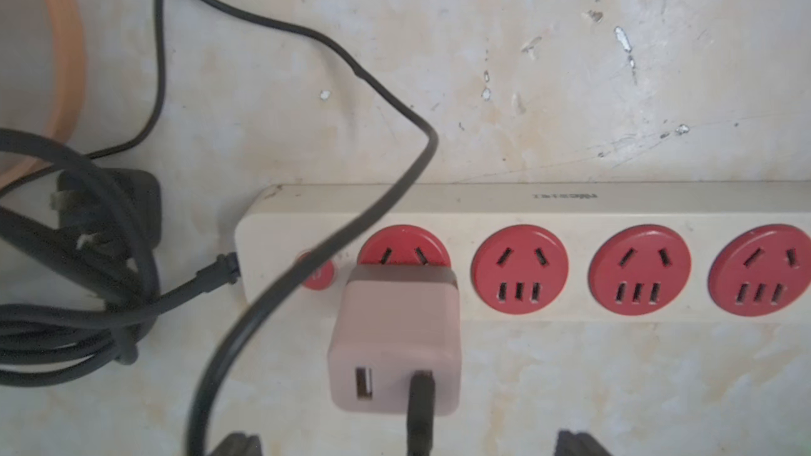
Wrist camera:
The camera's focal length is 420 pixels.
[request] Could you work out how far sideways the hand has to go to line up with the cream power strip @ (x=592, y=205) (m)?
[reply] right: 0.075
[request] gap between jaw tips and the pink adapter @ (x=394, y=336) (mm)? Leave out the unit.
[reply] 36
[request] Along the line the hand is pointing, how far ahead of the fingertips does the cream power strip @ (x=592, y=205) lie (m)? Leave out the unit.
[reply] 0.081
